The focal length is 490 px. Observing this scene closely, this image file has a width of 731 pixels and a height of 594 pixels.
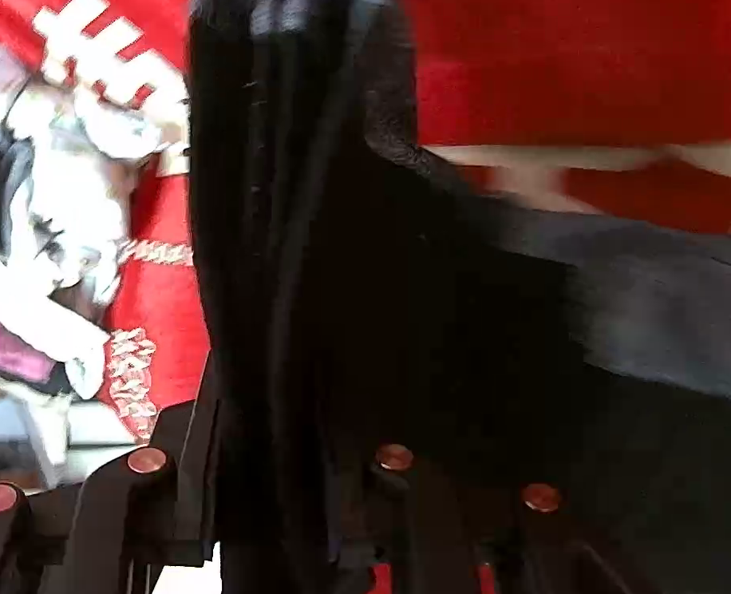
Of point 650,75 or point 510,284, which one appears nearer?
point 510,284

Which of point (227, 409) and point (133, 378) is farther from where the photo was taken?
point (133, 378)

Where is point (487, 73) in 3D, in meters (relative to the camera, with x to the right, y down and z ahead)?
(0.072, -0.120, 0.248)

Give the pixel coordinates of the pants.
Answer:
[317,192]

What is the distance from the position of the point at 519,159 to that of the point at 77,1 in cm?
43.7

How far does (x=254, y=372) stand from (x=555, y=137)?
0.256 m

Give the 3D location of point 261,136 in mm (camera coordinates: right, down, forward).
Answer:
(-18, -28, 82)

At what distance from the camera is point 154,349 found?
0.640 metres

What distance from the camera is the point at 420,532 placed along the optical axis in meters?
0.061

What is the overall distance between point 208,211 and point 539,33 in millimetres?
192

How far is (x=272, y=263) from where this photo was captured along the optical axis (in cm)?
8.6

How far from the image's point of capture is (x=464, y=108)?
29.3 cm

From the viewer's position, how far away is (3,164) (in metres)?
0.532

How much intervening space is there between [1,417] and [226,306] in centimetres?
364.2

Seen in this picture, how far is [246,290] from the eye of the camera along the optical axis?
0.086 meters

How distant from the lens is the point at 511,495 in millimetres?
71

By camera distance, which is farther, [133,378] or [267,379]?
[133,378]

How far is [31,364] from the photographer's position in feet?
2.579
